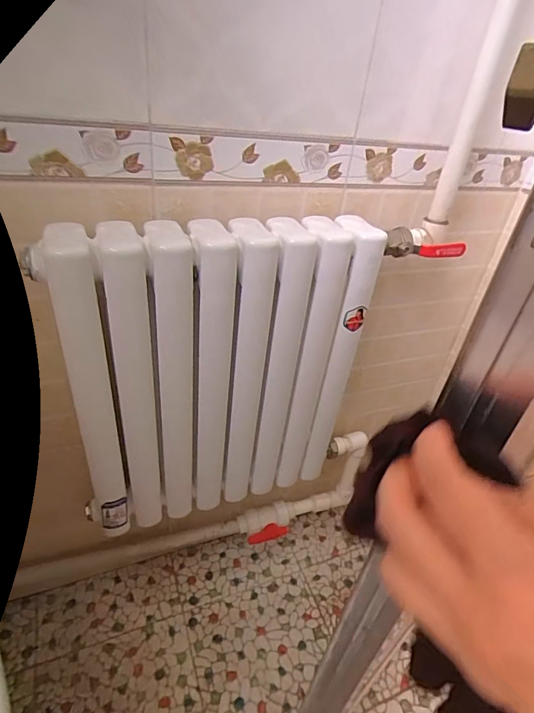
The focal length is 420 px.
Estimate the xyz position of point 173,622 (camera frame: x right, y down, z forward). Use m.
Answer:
(-0.209, 0.593, 0.933)

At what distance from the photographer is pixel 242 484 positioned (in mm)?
875

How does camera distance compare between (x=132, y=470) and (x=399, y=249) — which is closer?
(x=399, y=249)

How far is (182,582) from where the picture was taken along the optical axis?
1006mm

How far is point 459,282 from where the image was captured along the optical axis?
90.7 cm

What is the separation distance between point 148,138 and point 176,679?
3.230ft

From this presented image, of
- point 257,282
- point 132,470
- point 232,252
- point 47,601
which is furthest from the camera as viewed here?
point 47,601

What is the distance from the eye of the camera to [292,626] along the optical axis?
3.122 feet

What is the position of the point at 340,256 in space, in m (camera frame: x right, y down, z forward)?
(0.108, -0.148, 0.618)

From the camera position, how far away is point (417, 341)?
0.96 m

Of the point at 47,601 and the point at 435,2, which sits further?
the point at 47,601

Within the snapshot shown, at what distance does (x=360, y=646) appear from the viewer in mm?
330

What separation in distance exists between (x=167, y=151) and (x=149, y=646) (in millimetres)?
956

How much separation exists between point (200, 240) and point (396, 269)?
432mm

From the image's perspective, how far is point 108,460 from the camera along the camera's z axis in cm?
70.4

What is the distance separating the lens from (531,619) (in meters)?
0.12

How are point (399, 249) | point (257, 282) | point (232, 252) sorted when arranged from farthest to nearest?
point (399, 249)
point (257, 282)
point (232, 252)

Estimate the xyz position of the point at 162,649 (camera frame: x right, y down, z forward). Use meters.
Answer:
(-0.223, 0.621, 0.889)

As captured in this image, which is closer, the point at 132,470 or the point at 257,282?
the point at 257,282

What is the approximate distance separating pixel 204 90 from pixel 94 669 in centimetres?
106.3

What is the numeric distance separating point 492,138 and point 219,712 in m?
1.18

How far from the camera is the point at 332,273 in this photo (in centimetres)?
64.5

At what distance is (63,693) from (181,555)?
339mm
